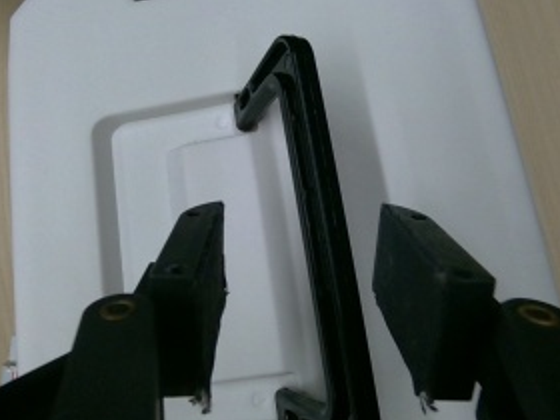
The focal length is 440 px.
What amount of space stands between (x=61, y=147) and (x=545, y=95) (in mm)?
296

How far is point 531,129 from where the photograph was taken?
0.955ft

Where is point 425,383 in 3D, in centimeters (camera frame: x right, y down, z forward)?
(2.5, 2.9, 7.5)

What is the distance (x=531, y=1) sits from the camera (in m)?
0.30

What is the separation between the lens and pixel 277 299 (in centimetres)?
13.9

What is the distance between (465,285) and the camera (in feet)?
0.23

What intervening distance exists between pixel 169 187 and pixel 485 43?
118 mm

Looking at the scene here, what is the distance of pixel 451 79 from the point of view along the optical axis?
0.482ft

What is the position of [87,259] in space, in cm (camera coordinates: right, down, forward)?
(-6.6, 1.7, 14.4)

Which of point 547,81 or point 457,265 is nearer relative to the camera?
point 457,265

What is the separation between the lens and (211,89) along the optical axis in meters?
0.15

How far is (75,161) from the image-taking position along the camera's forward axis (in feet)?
0.49

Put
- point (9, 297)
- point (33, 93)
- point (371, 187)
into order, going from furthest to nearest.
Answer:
point (9, 297) → point (33, 93) → point (371, 187)

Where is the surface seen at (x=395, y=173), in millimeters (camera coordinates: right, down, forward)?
(35, -11, 134)

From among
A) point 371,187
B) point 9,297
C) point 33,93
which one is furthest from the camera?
point 9,297

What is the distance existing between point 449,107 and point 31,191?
0.15 m

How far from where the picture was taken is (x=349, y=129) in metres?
0.15

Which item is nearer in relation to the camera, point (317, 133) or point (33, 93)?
point (317, 133)

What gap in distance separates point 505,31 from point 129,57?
264 mm

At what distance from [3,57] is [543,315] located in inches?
15.07

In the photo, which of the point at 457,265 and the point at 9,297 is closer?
the point at 457,265

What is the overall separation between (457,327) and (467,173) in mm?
83

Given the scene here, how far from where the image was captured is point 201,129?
154 mm
